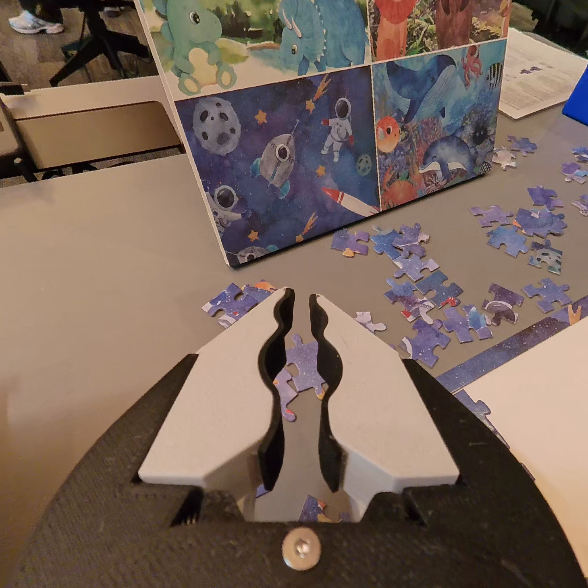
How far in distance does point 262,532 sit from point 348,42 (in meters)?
0.297

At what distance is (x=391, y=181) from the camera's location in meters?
0.305

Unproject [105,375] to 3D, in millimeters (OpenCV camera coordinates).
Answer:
(-120, 54, 208)

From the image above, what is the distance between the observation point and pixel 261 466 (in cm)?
6.6

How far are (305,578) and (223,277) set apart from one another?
0.760 ft

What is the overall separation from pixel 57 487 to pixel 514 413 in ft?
0.900

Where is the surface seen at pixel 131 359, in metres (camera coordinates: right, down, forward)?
(-0.107, 0.045, 0.216)

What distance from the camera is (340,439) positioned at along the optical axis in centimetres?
6.8

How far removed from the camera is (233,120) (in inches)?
9.09

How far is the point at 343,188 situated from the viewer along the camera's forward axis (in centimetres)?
28.5

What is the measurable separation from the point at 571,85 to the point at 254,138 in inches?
21.83

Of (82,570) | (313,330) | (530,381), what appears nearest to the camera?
(82,570)

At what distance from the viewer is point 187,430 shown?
7.1cm

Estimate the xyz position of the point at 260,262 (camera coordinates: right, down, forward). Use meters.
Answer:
(-0.027, -0.024, 0.273)

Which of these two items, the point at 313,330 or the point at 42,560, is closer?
the point at 42,560

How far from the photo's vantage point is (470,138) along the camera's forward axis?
329mm

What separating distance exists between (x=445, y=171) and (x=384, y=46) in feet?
0.405

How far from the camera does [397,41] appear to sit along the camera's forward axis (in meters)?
0.267

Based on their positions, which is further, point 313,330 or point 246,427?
point 313,330

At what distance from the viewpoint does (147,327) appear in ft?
0.757

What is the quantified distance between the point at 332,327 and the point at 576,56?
0.777 meters

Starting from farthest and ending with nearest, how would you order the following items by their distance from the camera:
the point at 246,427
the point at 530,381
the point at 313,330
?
the point at 530,381 > the point at 313,330 > the point at 246,427
